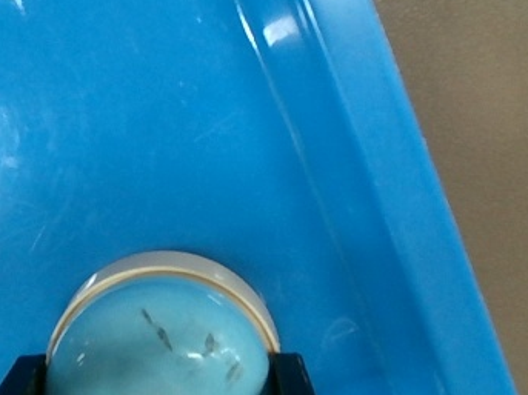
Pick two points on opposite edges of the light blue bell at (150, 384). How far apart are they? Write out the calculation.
True span ≈ 5.2 cm
Edge pixels: (47, 380), (267, 389)
Span in the image = √((267 - 47)² + (389 - 380)²) = 220 px
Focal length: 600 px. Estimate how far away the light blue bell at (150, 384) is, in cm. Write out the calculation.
Distance from the camera = focal length × true span / span in the image = 600 × 5.2 / 220 = 14.2 cm
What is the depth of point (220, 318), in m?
0.14
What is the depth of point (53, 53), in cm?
15.8
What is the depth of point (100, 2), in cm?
15.6
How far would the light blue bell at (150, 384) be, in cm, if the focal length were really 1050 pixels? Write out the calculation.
Distance from the camera = focal length × true span / span in the image = 1050 × 5.2 / 220 = 24.8 cm
